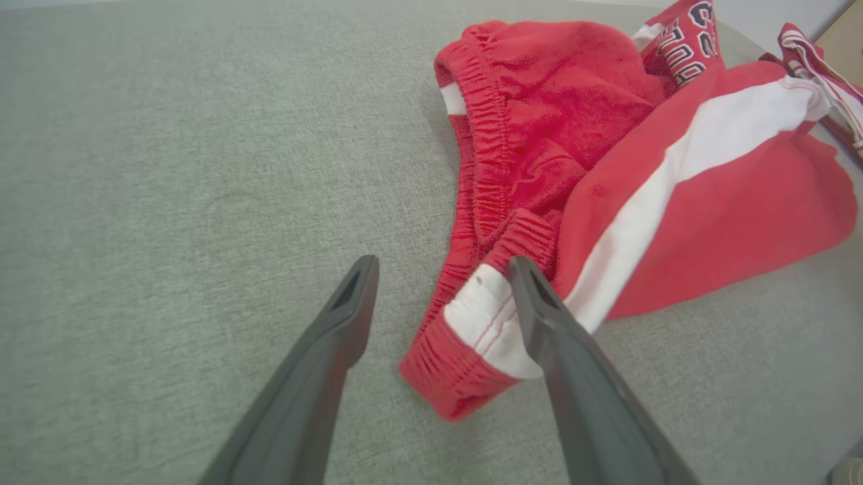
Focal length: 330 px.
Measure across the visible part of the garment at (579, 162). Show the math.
Actual size ≈ 16.5 cm
Edges: (515, 24), (649, 311)
Size in the image = sqrt((649 - 515)^2 + (311 - 24)^2) = 317 px
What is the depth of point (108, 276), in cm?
12.0
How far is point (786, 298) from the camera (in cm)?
18.8
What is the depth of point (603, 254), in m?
0.114
